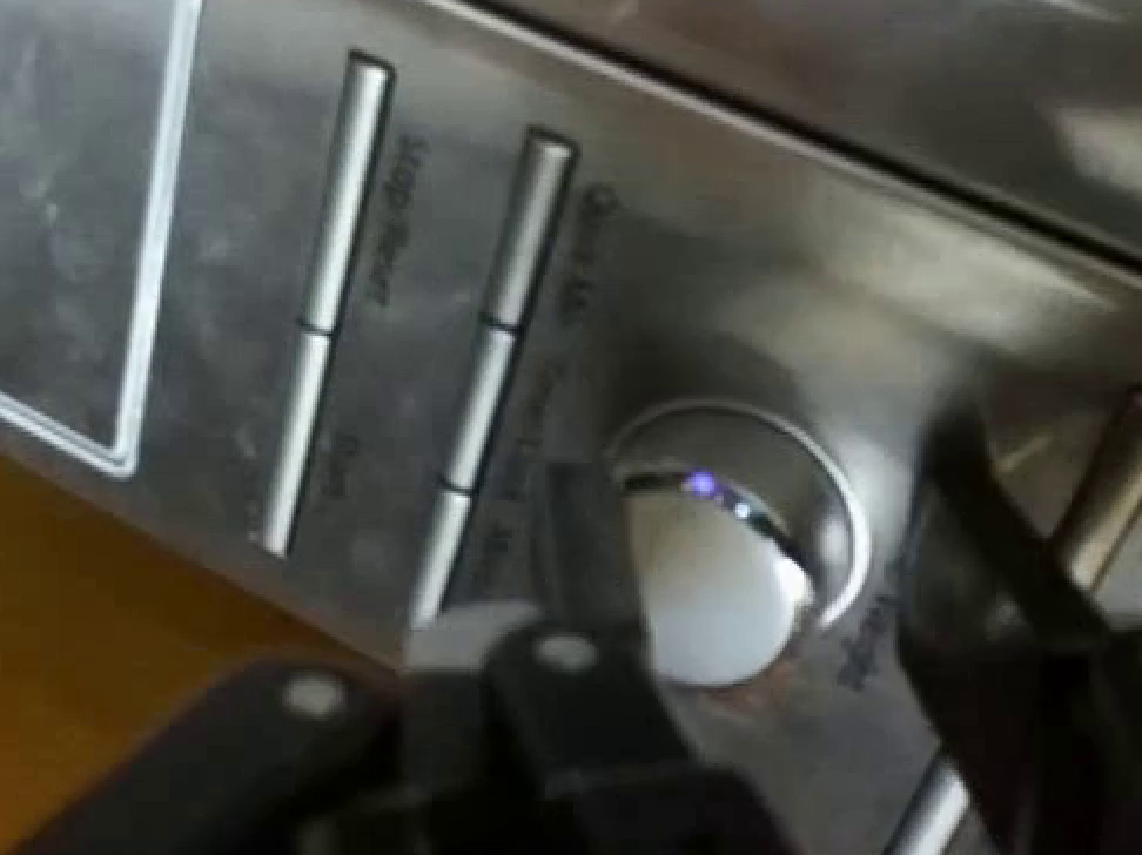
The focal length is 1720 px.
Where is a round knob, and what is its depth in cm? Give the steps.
Pixel: (746, 532)
Edge pixels: (721, 404), (773, 666)
Apparent span = √((773 − 721)² + (666 − 404)²) = 267 px
Real span ≈ 2.7 cm
Depth = focal length × real span / apparent span = 1720 × 2.7 / 267 = 17.4 cm
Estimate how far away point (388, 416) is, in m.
0.200
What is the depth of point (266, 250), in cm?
19.9
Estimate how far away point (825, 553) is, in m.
0.172
